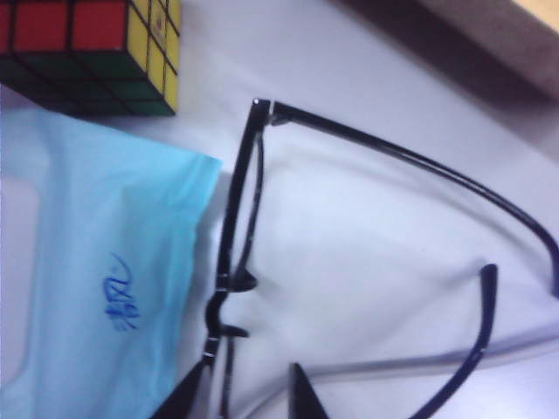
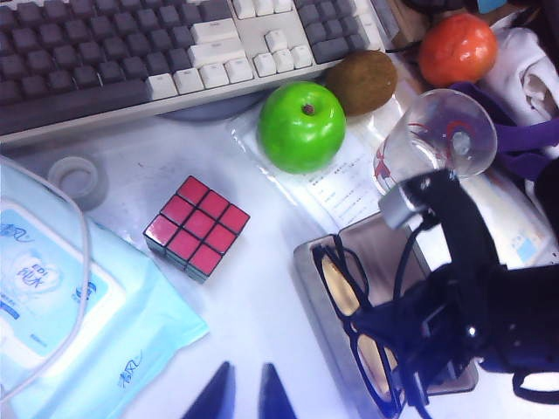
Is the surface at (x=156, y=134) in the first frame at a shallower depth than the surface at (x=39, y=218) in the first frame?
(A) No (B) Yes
(A)
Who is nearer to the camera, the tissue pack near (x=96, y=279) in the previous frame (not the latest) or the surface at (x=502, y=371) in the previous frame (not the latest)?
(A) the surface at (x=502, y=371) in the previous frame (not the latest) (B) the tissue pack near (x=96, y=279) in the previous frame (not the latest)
(B)
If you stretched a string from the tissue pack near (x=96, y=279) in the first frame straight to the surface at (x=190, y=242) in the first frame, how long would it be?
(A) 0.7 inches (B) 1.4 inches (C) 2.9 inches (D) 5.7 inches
(B)
